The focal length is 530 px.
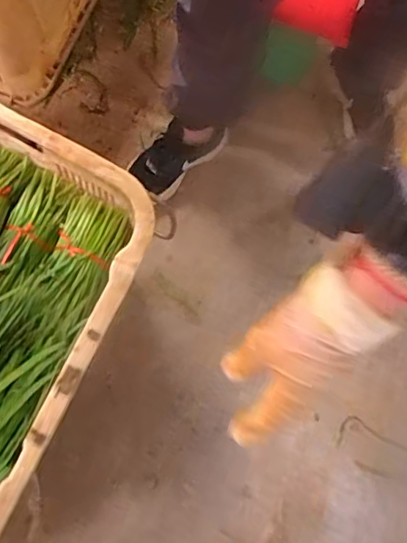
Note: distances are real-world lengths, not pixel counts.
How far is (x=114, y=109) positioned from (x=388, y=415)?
29.02 inches

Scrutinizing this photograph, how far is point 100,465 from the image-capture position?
0.916m

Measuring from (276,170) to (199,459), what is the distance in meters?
0.526

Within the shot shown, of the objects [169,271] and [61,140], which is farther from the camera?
[169,271]

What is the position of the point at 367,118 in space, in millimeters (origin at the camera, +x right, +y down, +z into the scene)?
(312, -297, 1018)

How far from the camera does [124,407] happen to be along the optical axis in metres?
0.934

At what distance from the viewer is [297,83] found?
1.038 meters

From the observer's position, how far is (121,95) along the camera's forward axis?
3.415 ft

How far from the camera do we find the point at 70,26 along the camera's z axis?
1.025 m

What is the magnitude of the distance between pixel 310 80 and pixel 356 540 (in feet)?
2.580

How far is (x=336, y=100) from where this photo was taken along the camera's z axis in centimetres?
103.2

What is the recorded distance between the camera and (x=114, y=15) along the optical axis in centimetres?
105.6

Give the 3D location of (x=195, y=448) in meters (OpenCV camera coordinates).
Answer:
(-0.019, 0.279, 0.957)

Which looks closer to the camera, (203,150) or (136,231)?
(136,231)

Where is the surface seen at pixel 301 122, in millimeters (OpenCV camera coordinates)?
(192, -300, 1042)

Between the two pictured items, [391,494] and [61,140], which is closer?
[61,140]

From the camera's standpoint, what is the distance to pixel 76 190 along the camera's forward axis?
28.46 inches

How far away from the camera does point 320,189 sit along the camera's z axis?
1.030 meters

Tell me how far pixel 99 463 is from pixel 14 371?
35.6 centimetres

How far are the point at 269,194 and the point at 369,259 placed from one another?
70.2cm

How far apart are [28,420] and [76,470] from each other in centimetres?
32.5
